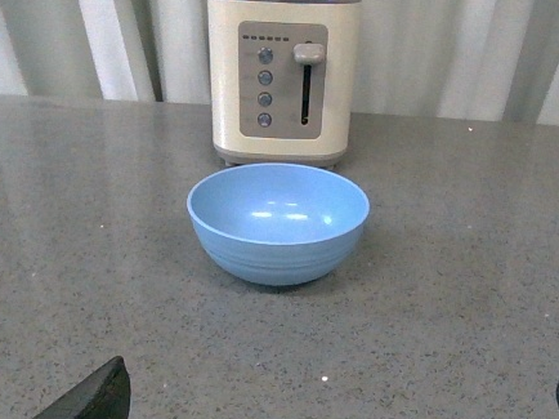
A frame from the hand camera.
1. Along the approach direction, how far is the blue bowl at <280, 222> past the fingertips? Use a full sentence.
The forward offset of the blue bowl at <280, 222> from the gripper's fingertips along the tool axis is 13 inches.
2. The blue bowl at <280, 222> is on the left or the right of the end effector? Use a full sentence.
Measured against the claw, the blue bowl at <280, 222> lies left.
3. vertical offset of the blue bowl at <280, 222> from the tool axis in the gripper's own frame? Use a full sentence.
The up/down offset of the blue bowl at <280, 222> from the tool axis, in gripper coordinates, is 5 inches down.
